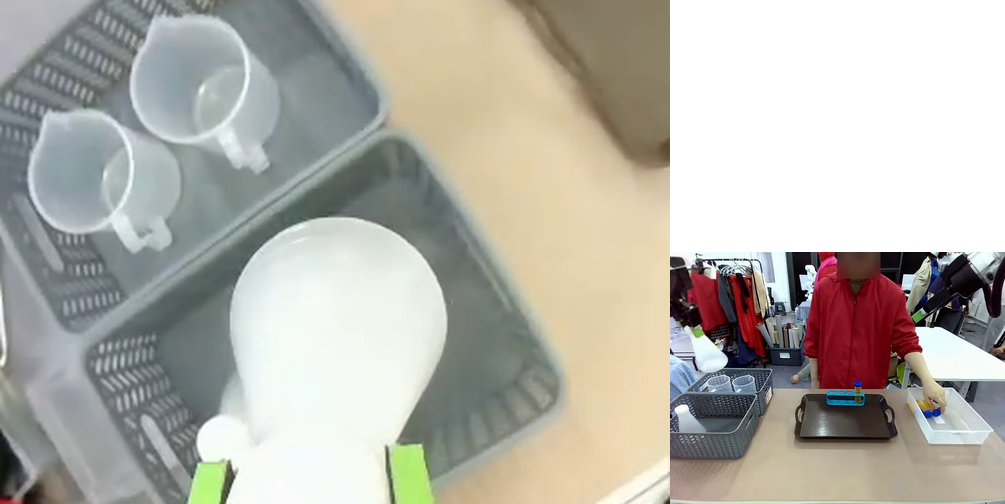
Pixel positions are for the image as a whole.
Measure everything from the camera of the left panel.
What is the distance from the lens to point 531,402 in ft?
1.514

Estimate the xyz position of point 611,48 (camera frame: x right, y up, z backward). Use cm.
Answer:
(24.5, 18.1, -52.9)

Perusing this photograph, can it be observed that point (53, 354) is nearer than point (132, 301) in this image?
No

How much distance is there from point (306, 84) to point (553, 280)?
27.0 cm

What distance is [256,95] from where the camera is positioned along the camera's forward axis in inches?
19.34

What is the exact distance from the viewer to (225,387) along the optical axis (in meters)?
0.540

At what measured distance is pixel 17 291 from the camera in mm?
1598

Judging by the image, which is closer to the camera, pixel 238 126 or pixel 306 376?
pixel 306 376

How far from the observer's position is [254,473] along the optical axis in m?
0.130

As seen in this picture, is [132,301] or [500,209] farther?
[500,209]

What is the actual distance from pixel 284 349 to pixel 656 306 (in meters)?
0.454

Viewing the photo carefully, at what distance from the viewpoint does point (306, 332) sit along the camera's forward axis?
18.9 centimetres

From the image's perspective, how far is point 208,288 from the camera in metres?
0.545

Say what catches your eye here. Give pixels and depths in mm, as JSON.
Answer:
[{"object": "translucent white conical flask", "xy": [330, 341], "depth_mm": 186}]

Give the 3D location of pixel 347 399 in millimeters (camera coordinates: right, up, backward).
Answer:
(3, -37, -164)

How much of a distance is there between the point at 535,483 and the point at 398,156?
12.10 inches

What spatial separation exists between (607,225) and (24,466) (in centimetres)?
151.6

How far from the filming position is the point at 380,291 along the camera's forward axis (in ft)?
0.704
